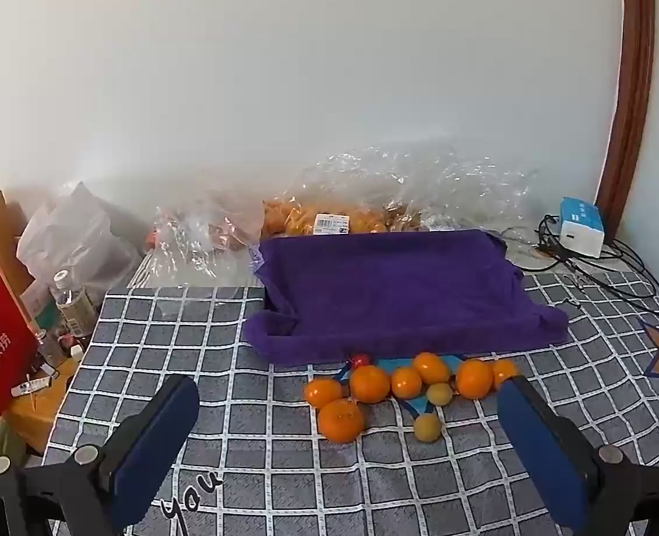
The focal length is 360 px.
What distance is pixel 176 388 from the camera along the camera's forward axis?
95 millimetres

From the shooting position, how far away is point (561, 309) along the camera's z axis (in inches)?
16.71

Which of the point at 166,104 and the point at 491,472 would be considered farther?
the point at 166,104

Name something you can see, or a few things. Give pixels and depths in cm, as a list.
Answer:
- gray checked cloth [355, 501]: 24.8 cm
- purple towel [390, 291]: 47.0 cm

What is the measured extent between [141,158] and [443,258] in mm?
588

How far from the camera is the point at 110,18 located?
457 millimetres

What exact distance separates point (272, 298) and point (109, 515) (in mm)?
377

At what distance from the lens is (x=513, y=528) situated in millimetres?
209

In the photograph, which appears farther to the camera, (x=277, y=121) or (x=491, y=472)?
(x=277, y=121)

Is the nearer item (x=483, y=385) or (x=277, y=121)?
(x=483, y=385)

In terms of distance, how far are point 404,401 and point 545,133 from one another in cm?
60.1

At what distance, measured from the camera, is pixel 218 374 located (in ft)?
1.197

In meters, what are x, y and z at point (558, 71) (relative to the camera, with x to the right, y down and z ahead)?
(0.443, -0.393, 0.521)

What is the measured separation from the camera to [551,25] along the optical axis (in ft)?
1.542

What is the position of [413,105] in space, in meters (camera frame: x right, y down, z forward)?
(0.147, -0.290, 0.579)

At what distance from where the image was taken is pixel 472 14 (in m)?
0.480

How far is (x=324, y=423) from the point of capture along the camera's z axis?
0.295 m

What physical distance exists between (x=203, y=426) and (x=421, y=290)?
31.9 centimetres
